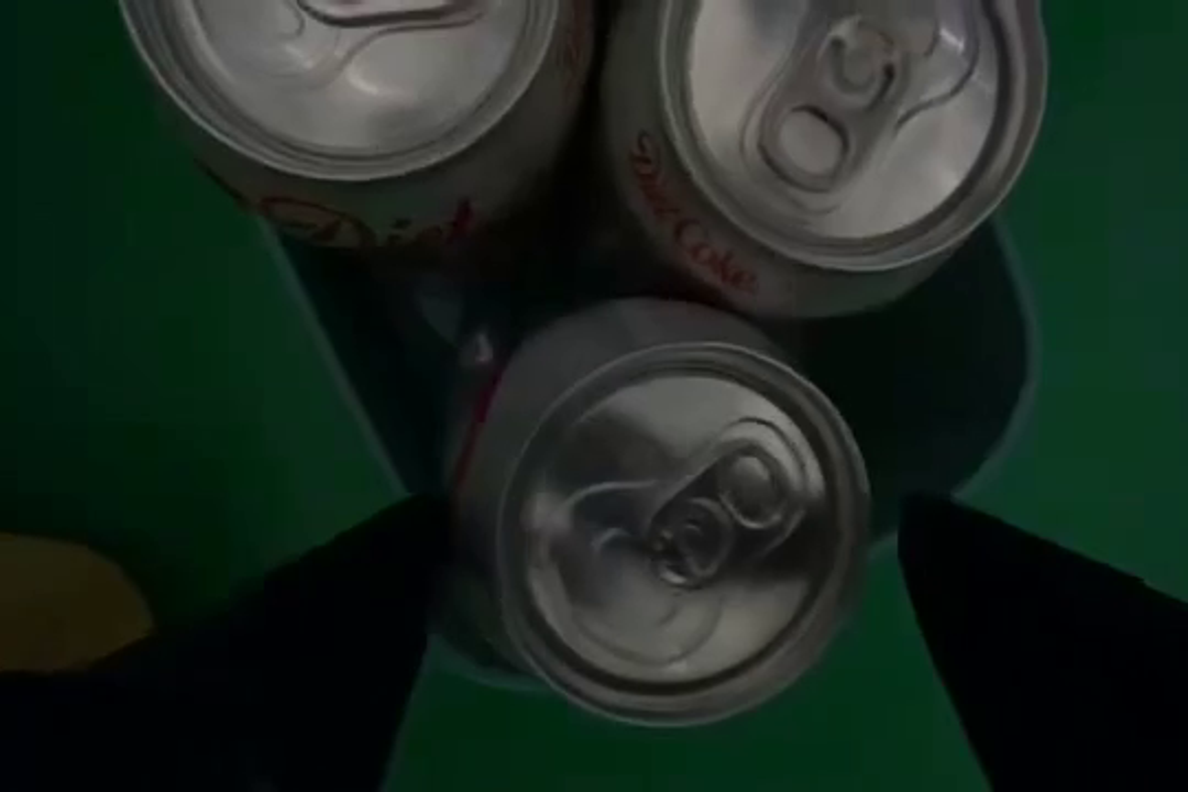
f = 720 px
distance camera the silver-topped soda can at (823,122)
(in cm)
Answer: 9.0
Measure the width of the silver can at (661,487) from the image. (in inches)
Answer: 2.3
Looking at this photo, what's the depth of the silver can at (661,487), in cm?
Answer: 9.5
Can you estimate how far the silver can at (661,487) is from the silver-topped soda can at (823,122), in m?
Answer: 0.051
